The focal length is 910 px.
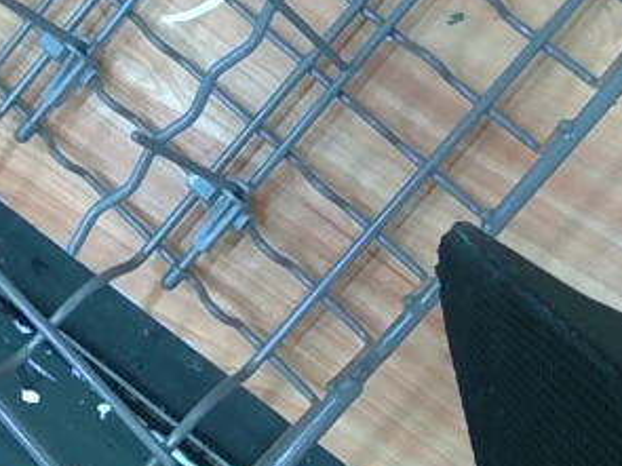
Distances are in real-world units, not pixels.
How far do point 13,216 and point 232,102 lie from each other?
0.104m

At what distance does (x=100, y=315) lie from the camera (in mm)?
355

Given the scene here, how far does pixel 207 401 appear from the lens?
30.7cm

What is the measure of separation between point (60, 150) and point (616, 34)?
207 millimetres

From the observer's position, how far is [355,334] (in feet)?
1.094

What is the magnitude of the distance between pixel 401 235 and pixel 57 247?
0.445 ft

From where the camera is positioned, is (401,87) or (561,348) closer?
(561,348)

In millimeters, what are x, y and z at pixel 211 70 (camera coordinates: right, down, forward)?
(-38, -62, 339)

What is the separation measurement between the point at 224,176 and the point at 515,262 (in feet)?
0.730

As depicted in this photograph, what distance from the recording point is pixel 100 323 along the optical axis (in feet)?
1.166

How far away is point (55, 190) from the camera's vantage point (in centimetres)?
35.6

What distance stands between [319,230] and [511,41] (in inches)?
3.78

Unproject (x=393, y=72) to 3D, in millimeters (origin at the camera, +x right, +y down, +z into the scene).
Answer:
(29, -58, 329)

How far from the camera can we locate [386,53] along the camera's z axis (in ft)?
1.081

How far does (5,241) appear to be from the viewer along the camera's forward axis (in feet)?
1.190

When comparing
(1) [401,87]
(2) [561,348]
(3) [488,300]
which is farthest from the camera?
(1) [401,87]

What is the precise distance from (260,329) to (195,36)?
114 mm

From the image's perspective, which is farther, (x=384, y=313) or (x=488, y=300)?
(x=384, y=313)

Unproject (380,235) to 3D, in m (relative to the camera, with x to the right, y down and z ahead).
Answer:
(0.023, 0.000, 0.324)

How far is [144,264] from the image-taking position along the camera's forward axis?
1.146ft

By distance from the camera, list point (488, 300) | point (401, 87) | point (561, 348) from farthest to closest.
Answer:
point (401, 87) → point (488, 300) → point (561, 348)

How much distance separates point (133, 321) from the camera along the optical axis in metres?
0.353
